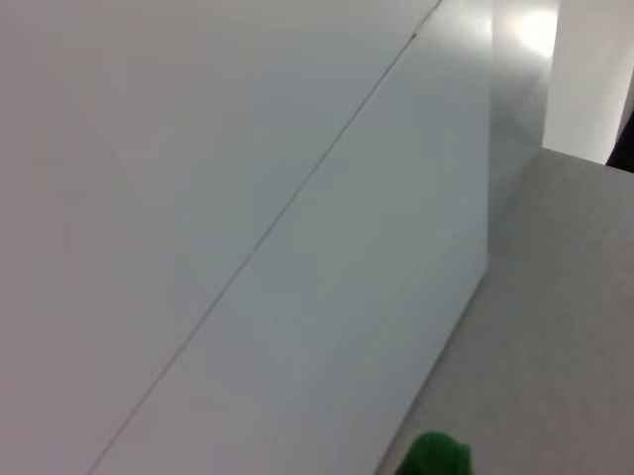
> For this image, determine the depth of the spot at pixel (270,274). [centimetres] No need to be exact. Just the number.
57
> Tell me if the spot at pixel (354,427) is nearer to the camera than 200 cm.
yes
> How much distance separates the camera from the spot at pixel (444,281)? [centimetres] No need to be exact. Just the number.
109
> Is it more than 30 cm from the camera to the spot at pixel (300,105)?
yes
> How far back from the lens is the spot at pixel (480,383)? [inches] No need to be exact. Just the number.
48
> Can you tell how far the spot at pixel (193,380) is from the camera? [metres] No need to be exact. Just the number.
0.51
